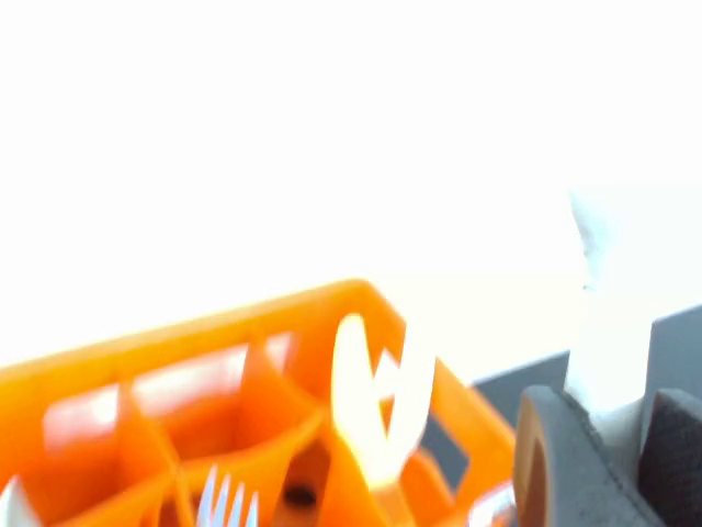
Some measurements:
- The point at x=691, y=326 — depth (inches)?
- 26.9 in
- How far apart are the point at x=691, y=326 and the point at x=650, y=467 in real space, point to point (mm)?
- 651 mm
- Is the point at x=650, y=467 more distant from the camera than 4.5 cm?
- yes
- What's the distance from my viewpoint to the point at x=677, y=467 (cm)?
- 9.9 cm
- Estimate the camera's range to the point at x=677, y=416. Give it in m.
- 0.100 m
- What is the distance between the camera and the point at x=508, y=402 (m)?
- 0.538 m
